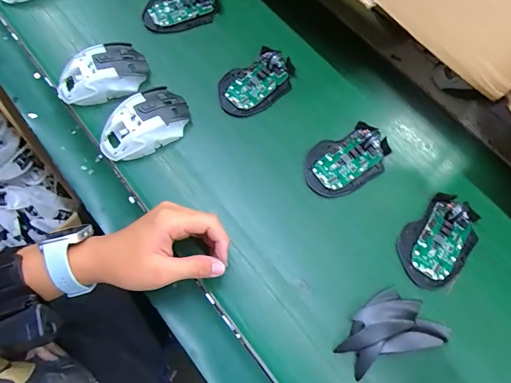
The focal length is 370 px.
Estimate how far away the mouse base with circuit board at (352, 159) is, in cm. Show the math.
Endpoints: (305, 182), (387, 140)
Physical size ≈ 11.3 cm
Size in pixels = √((387 − 305)² + (182 − 140)²) = 92 px
Distance = focal length × physical size ÷ size in pixels = 370 × 11.3 ÷ 92 = 45.4 cm
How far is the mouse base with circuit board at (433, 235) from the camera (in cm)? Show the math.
Endpoints: (472, 209), (407, 276)
Physical size ≈ 10.6 cm
Size in pixels = √((472 − 407)² + (276 − 209)²) = 93 px
Distance = focal length × physical size ÷ size in pixels = 370 × 10.6 ÷ 93 = 42.2 cm
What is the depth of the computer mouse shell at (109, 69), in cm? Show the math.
Endpoints: (57, 91), (147, 62)
Physical size ≈ 12.0 cm
Size in pixels = √((147 − 57)² + (91 − 62)²) = 95 px
Distance = focal length × physical size ÷ size in pixels = 370 × 12.0 ÷ 95 = 46.7 cm
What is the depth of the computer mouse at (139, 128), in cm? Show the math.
Endpoints: (99, 146), (185, 100)
Physical size ≈ 12.0 cm
Size in pixels = √((185 − 99)² + (146 − 100)²) = 98 px
Distance = focal length × physical size ÷ size in pixels = 370 × 12.0 ÷ 98 = 45.3 cm
